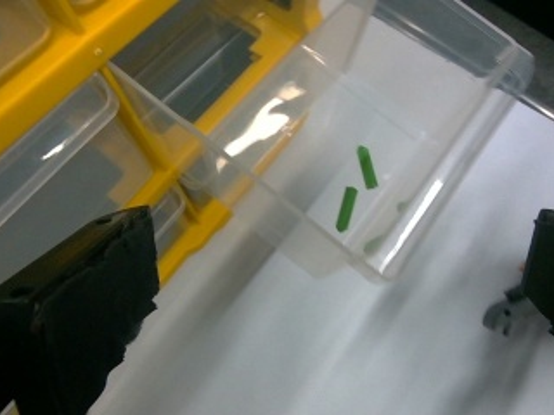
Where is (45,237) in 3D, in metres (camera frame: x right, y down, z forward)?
(-0.096, 0.013, 0.164)

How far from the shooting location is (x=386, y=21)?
18.5 cm

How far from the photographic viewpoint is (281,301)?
0.982ft

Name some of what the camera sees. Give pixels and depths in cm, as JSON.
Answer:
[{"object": "organizer", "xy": [135, 130], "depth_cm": 16.7}]

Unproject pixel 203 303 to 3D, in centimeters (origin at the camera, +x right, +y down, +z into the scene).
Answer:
(-5.7, 7.5, 29.9)

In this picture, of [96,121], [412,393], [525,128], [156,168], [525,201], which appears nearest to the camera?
[96,121]

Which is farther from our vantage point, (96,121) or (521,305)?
(521,305)

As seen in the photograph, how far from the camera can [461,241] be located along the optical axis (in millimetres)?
314

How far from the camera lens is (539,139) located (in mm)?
346

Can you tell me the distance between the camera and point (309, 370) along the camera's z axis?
282 millimetres

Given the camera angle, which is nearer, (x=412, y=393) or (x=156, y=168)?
(x=156, y=168)

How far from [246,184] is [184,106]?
10.4 centimetres

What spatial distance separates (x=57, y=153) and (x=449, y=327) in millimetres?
290

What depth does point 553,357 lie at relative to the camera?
28.5 cm

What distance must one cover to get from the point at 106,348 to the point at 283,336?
0.234 metres

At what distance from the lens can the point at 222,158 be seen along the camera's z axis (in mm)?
129

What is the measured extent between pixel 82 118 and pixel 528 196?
0.357 m

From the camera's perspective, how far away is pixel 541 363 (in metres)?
0.283
